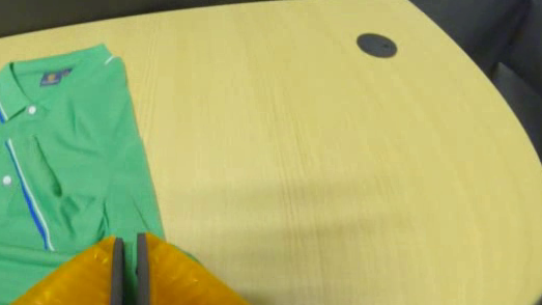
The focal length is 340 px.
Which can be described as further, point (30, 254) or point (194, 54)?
point (194, 54)

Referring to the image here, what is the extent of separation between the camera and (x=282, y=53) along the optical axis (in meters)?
0.38

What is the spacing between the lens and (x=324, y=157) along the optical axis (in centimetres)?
29.0

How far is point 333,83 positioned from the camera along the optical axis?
34.8cm

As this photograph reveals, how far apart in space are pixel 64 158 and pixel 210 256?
16.4 cm

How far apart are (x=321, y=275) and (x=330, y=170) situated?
3.86 inches

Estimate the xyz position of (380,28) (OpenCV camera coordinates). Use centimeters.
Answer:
(16.9, -17.6, 42.2)

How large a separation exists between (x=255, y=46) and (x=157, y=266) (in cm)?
33.1

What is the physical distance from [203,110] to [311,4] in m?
0.28

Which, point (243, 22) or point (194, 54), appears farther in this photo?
point (243, 22)

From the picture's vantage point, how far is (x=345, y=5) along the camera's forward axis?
458mm

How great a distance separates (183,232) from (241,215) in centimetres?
4.5

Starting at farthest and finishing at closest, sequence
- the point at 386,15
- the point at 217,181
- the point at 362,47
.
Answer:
the point at 386,15 > the point at 362,47 > the point at 217,181

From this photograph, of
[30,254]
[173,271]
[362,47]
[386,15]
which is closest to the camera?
[173,271]

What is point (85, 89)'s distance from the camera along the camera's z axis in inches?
12.32

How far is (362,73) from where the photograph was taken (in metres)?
0.36

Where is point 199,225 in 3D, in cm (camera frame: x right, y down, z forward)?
(-5.0, 6.3, 24.3)

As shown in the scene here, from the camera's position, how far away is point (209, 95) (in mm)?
327

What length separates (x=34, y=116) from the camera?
0.28 m

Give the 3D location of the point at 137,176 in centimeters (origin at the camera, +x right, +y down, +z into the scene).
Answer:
(-10.7, 2.4, 25.6)

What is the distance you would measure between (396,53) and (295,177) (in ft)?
0.78

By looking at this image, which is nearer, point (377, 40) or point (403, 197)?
point (403, 197)

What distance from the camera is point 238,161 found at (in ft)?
0.92
